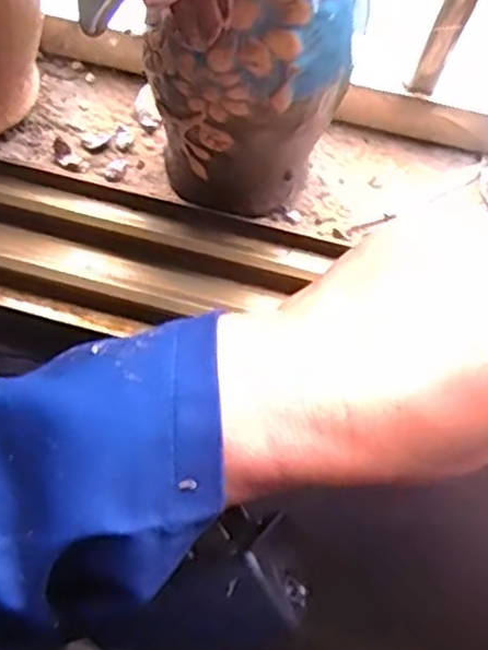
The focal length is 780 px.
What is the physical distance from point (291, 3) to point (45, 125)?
0.509 ft

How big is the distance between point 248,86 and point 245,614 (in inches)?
26.13

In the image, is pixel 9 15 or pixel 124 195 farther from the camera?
pixel 124 195

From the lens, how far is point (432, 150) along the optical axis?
362mm

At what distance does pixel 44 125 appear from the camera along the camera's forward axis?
1.109ft

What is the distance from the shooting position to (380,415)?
21.0cm

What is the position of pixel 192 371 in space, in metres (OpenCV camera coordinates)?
(-0.014, 0.012, 0.215)

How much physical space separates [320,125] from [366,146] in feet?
0.25

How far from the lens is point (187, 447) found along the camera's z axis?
21.1 centimetres

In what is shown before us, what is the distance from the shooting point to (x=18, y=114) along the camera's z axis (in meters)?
0.33

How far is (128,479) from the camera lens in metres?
0.21

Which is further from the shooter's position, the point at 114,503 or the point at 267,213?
the point at 267,213

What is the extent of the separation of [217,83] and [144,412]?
0.11 metres

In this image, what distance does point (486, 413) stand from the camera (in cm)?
21.4

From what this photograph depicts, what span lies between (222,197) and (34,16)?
0.10 meters

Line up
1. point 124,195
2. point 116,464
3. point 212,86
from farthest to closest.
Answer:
point 124,195 > point 212,86 > point 116,464

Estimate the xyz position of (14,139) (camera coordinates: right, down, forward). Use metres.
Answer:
(-0.102, -0.083, 0.333)

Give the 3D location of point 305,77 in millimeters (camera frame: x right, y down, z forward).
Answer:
(21, -83, 252)

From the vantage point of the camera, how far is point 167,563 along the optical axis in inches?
8.90

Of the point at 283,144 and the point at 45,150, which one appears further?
the point at 45,150

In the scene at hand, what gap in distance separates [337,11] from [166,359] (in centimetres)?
12.1

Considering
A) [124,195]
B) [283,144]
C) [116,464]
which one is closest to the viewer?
[116,464]

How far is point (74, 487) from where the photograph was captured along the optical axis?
0.21 m
